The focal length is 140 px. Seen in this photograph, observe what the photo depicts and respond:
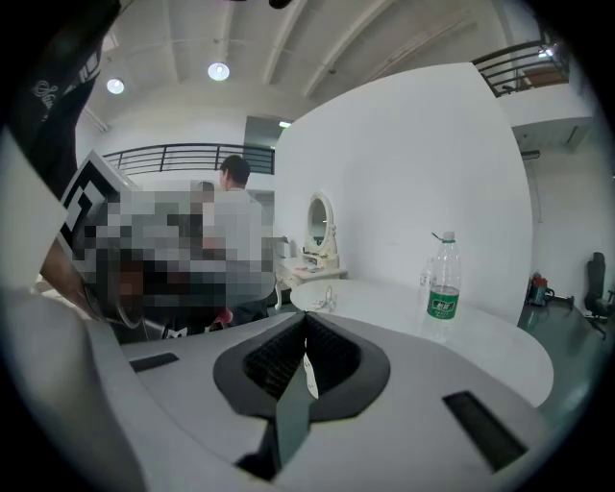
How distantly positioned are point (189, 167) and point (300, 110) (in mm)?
2847

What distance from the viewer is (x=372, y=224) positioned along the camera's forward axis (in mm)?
1009

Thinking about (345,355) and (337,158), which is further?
(337,158)

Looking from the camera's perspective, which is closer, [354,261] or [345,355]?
[345,355]

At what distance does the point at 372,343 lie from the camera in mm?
62

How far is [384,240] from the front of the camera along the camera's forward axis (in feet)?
3.05

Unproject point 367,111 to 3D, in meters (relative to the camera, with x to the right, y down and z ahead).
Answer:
(0.463, -1.033, 0.893)

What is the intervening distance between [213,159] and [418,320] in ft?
12.06

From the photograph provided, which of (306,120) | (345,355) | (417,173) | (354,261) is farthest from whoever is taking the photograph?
(306,120)

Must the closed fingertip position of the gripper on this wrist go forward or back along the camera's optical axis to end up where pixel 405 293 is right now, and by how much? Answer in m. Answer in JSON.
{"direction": "forward", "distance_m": 0.577}

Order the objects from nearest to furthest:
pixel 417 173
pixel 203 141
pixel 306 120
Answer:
1. pixel 417 173
2. pixel 306 120
3. pixel 203 141

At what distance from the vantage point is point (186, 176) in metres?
2.24

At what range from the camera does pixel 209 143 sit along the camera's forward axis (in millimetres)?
2314

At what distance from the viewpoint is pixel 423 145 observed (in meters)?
0.62

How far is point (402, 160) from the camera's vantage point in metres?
0.76

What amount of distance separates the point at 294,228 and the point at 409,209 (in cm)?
154.0

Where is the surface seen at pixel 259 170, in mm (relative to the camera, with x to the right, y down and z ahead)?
(-1099, -1543, 2932)

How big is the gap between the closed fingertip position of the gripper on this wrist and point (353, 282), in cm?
90.2

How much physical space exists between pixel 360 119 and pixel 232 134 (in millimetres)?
2906

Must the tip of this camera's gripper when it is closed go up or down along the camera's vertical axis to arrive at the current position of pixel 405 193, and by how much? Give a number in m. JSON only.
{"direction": "up", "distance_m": 0.341}

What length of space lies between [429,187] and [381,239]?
0.45m

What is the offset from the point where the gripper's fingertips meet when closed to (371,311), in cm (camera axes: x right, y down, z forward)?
(26.5, 24.7, 44.0)

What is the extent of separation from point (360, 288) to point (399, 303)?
25.6cm

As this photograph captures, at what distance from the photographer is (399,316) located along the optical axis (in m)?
0.48

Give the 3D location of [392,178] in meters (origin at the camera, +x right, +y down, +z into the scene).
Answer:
(0.545, -0.410, 0.839)

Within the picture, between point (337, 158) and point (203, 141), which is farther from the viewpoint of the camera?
point (203, 141)

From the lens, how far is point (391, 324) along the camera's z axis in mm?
435
